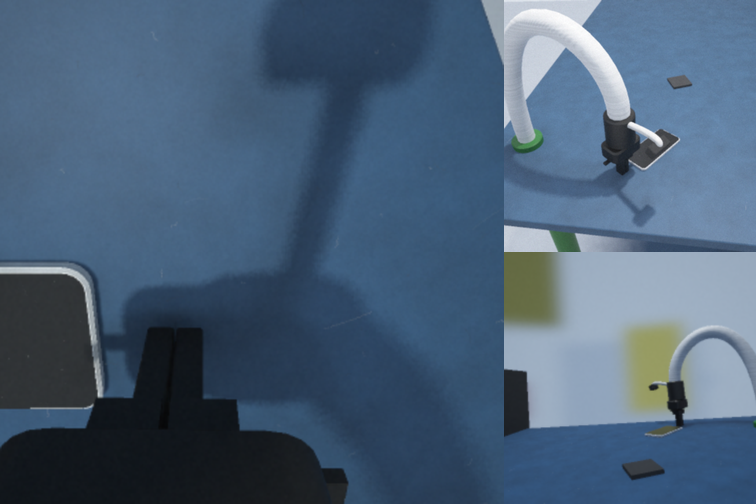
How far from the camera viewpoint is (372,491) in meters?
0.25

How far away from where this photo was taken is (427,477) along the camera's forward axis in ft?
0.82

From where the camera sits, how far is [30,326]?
0.546 feet

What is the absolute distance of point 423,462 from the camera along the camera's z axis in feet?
0.80

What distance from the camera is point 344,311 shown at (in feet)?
0.63

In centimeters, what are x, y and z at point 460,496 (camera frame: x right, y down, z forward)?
(12.1, 14.5, 26.0)

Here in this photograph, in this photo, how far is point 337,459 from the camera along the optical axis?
23.5 centimetres

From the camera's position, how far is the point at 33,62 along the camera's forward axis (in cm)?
13.3

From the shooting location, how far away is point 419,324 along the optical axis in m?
0.20

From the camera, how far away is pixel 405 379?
21.5 centimetres
